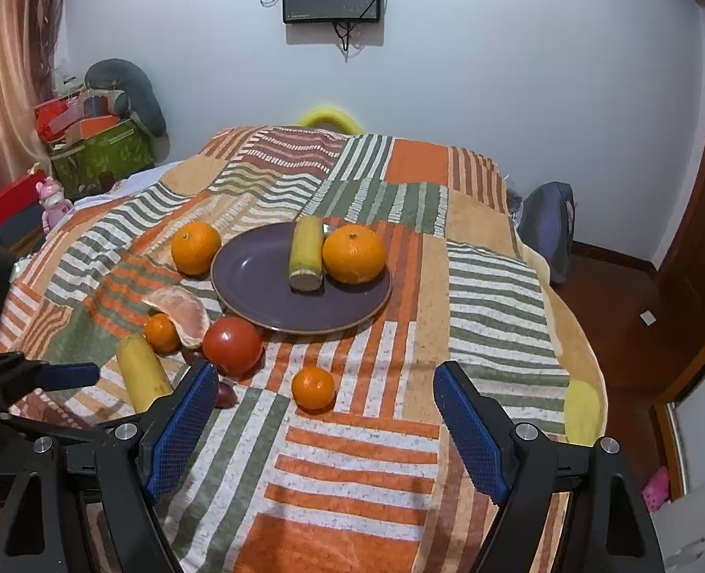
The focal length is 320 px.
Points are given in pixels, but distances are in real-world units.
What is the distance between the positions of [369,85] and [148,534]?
1434 millimetres

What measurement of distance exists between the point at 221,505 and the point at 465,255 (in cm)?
37.0

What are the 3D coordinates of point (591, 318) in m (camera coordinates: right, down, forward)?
(1.066, 0.143, 1.131)

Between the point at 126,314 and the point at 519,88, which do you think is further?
the point at 519,88

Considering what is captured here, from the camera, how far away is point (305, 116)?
4.176 ft

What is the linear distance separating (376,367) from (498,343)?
0.425 feet

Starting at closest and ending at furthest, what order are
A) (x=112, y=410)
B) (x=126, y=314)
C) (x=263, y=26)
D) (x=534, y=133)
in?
1. (x=112, y=410)
2. (x=126, y=314)
3. (x=263, y=26)
4. (x=534, y=133)

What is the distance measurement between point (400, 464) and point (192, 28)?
1.727 metres

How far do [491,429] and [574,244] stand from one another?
1.829 metres

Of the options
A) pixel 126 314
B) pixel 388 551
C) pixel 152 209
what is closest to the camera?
pixel 388 551

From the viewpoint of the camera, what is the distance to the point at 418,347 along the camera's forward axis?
0.913ft

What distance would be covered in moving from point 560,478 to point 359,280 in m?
0.278

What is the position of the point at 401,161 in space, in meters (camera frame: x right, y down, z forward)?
(0.095, -0.235, 0.571)

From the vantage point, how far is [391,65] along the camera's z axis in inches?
42.84

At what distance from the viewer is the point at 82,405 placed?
0.189 m

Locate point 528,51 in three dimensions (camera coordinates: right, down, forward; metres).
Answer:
(0.760, -0.959, 0.915)

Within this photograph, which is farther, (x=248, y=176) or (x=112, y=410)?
(x=248, y=176)

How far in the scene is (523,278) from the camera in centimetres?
36.4

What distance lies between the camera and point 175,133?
1367mm

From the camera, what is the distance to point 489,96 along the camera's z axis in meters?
1.095

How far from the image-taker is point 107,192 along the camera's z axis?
89.4 cm

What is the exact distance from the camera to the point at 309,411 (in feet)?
0.781

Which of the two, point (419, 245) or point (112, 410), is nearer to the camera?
point (112, 410)
